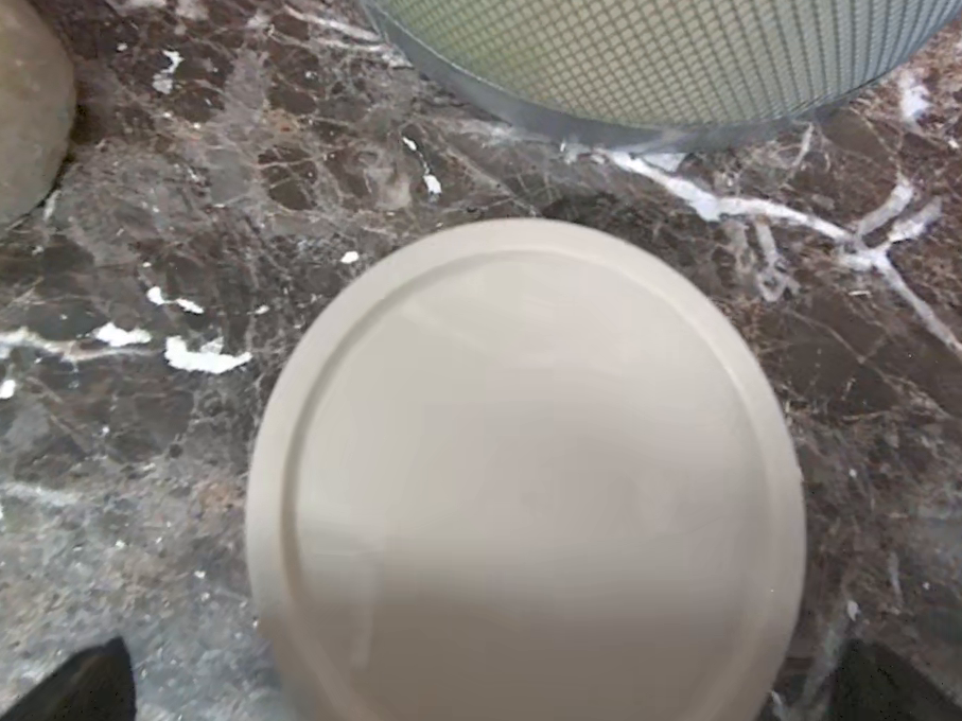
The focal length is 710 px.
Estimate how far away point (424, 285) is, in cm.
10.7
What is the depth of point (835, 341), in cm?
18.8
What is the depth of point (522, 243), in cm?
10.9
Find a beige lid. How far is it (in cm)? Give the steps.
Pixel: (524, 506)
Opposite edges: (247, 530), (803, 530)
Apparent size = 803 - 247 = 556 px
Real size: about 7.8 cm
Depth = focal length * real size / apparent size = 710 * 7.8 / 556 = 10.0 cm
